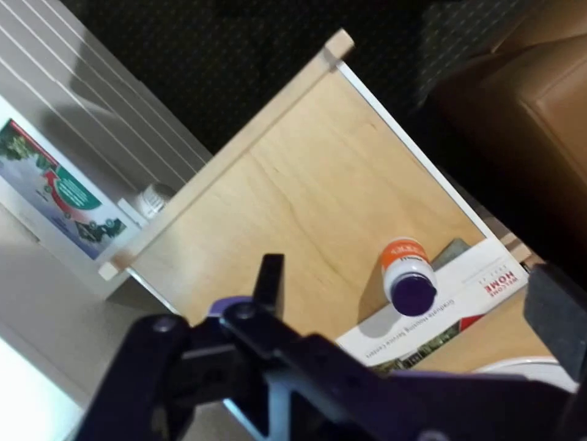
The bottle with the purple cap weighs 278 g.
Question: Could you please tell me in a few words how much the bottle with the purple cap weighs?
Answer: 278 g

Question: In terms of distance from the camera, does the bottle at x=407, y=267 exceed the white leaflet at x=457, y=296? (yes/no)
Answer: No.

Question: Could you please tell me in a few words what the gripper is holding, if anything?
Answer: Nothing

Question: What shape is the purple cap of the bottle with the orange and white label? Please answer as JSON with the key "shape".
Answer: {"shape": "round"}

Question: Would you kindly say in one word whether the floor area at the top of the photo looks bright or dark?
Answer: Dark

